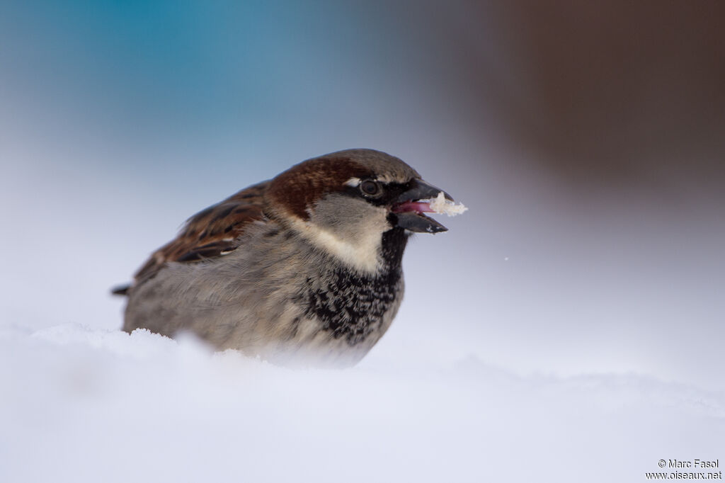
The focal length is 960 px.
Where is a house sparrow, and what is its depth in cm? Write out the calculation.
Position in the image: (292, 263)
Edge pixels: (123, 329), (451, 199)
Size in the image = √((451 - 123)² + (329 - 199)²) = 353 px
Actual size ≈ 8.0 cm
Distance = focal length · actual size / size in the image = 960 · 8.0 / 353 = 21.8 cm
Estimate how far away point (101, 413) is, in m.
0.158
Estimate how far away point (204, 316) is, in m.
0.214
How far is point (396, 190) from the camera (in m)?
0.217
